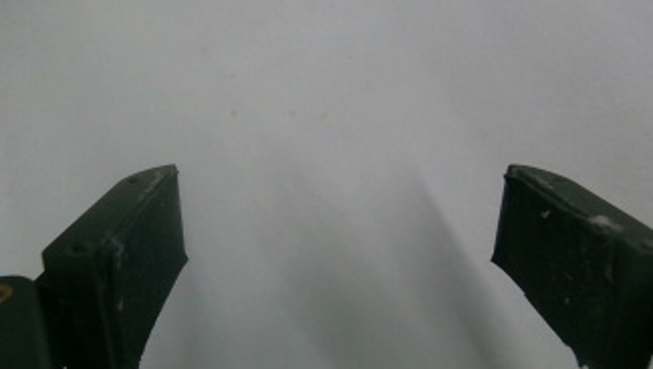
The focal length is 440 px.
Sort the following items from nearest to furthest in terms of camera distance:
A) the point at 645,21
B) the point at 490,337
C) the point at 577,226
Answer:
the point at 577,226
the point at 490,337
the point at 645,21

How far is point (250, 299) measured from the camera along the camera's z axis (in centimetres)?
12.6

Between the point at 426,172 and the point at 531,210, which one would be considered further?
the point at 426,172

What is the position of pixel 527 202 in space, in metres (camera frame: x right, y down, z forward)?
(0.039, 0.004, 0.087)

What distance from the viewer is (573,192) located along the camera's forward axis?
0.082 metres

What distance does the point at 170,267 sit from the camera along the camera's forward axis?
9.2 cm

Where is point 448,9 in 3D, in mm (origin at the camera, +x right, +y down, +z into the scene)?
(42, -60, 150)

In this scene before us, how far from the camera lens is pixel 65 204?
13.6cm

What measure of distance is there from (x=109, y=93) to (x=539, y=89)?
0.466 feet

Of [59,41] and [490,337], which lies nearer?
[490,337]

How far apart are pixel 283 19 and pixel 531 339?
0.416ft

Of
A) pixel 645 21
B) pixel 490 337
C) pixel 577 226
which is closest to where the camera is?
pixel 577 226

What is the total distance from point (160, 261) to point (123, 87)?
0.086 m

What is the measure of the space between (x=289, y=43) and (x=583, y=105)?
0.097m

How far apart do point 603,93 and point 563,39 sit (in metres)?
0.022

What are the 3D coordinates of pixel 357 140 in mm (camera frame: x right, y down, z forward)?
(10, -14, 138)

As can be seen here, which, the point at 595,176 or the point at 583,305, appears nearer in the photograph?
the point at 583,305

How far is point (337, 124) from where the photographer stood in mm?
140

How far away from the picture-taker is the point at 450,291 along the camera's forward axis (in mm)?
126

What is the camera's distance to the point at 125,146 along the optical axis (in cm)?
14.1

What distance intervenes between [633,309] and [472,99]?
0.086m

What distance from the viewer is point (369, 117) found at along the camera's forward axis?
0.461 feet

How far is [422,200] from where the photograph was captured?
0.436ft
